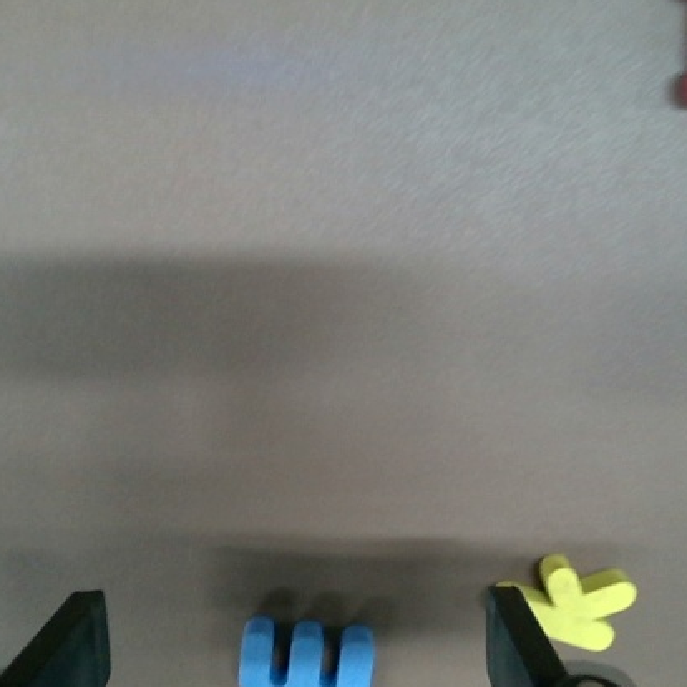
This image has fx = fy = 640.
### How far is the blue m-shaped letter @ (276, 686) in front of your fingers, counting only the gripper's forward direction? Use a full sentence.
Ignoring sideways offset, the blue m-shaped letter @ (276, 686) is ahead of the fingertips along the gripper's axis by 0.9 cm.

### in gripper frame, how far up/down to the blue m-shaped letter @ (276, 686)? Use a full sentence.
The up/down offset of the blue m-shaped letter @ (276, 686) from the tool axis, in the gripper's frame, is 3.0 cm down.

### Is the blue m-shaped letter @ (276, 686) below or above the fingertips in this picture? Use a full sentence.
The blue m-shaped letter @ (276, 686) appears below the fingertips in the picture.

